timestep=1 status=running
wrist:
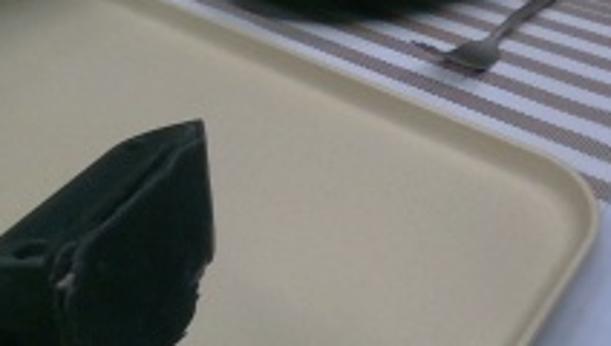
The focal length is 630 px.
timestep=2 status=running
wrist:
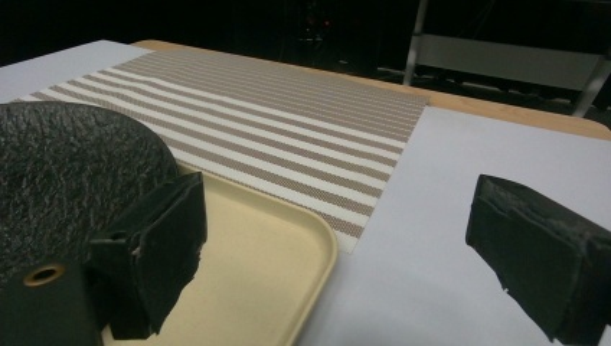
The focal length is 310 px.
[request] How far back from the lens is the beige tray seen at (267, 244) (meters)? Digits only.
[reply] 0.206
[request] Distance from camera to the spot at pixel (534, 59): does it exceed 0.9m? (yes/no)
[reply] Yes
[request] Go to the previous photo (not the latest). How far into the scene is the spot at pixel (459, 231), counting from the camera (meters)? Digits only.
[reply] 0.218
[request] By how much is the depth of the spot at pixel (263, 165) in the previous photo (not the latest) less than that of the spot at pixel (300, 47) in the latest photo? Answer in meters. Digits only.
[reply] 1.408
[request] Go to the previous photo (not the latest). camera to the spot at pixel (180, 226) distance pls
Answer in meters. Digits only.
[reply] 0.084
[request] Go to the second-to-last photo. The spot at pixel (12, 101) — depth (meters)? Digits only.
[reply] 0.313
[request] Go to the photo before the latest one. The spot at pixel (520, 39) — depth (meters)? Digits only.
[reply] 0.317
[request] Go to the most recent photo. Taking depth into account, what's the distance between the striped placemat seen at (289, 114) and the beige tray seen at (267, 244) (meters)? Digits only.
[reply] 0.185
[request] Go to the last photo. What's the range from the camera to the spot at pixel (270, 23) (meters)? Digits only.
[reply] 1.526
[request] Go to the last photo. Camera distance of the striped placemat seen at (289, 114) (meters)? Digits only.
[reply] 0.353
